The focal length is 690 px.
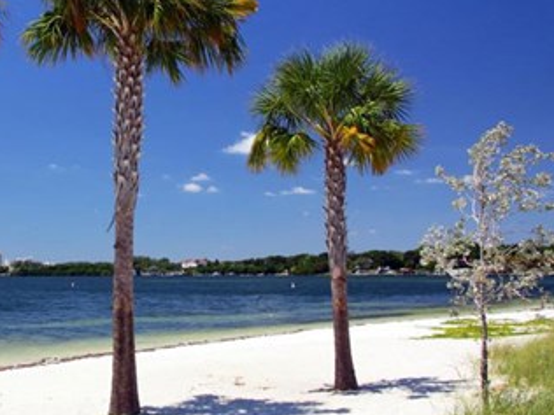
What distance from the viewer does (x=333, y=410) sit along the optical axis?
43.2ft

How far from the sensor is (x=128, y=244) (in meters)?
12.3

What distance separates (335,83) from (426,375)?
8.10 meters

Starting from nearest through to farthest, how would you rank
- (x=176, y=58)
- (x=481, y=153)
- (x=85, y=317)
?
1. (x=481, y=153)
2. (x=176, y=58)
3. (x=85, y=317)

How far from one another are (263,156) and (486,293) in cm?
638

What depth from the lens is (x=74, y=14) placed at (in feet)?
39.0

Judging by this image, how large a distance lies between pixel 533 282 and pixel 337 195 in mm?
4682

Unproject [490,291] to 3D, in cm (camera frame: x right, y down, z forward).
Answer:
(327, 134, 1170)

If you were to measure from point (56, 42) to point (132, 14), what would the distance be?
1.75 m

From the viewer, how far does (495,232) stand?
11.5 meters

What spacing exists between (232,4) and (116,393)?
7.46 metres

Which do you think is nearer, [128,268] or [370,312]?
[128,268]

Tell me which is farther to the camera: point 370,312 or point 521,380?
point 370,312

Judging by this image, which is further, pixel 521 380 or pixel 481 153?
pixel 521 380

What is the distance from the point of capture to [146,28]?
487 inches

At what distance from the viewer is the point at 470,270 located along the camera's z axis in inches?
463

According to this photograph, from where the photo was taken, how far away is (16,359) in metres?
25.0

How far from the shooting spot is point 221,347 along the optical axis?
28.0m

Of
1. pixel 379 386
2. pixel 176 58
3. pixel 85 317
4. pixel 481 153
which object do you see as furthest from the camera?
pixel 85 317

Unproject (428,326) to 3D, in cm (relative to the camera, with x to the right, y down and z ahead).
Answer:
(753, 614, 3737)

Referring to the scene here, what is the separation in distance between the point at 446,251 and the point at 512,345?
1064 cm

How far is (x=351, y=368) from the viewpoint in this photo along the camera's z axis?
15.8 metres

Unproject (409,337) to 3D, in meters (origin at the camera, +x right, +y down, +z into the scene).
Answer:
(5.39, 5.49, 30.56)
